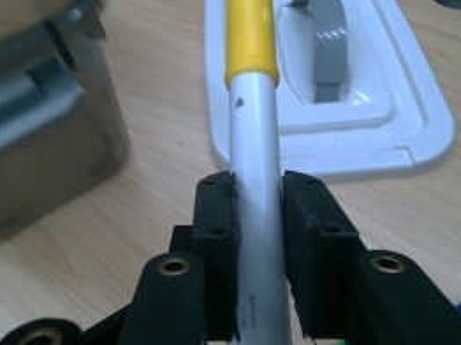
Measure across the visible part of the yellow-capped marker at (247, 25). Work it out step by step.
Actual span ≈ 1.7 cm
Edge pixels: (227, 26), (273, 25)
Span in the image = √((273 - 227)² + (26 - 25)²) = 46 px
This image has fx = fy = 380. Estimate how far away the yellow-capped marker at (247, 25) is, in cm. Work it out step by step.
Distance from the camera = focal length · actual span / span in the image = 380 · 1.7 / 46 = 14.0 cm
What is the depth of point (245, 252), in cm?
9.2
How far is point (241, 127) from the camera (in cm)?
11.5
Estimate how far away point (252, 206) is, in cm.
9.6
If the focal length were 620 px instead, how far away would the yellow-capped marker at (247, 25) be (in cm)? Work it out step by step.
Distance from the camera = focal length · actual span / span in the image = 620 · 1.7 / 46 = 22.9 cm
